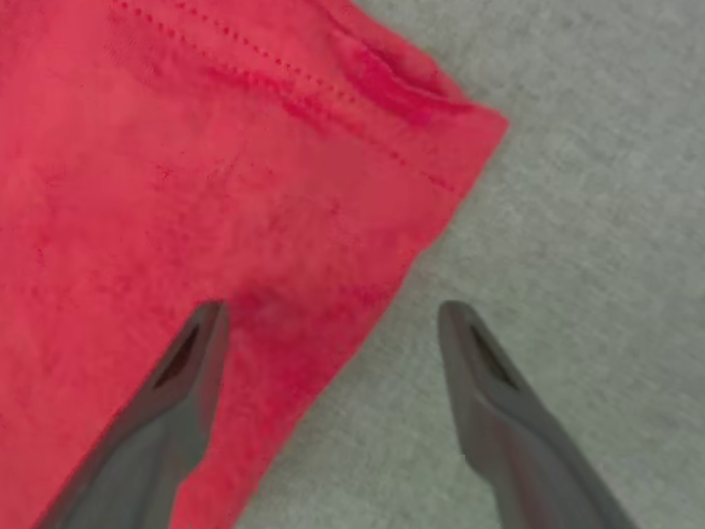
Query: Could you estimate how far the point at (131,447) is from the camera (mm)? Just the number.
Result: 67
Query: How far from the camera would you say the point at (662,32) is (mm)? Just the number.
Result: 115
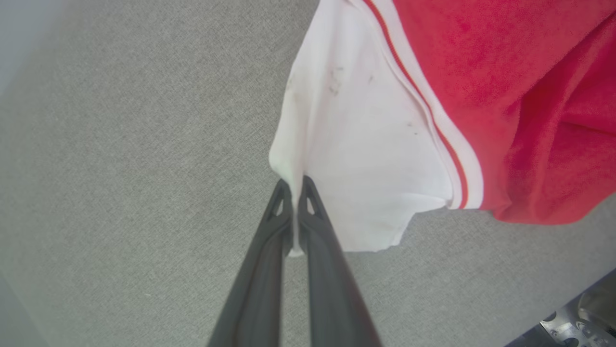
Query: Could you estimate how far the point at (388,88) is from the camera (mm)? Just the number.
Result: 131
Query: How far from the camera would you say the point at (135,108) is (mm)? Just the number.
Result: 193
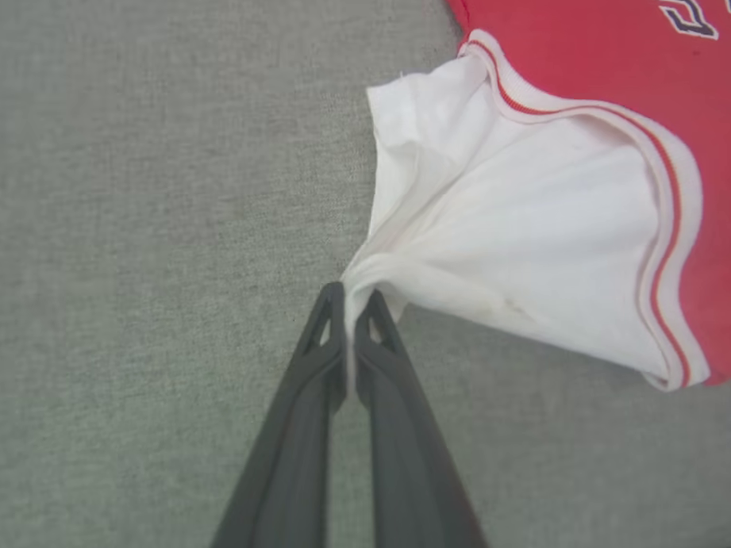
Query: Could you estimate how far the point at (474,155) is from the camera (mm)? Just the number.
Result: 132
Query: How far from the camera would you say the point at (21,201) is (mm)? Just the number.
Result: 150
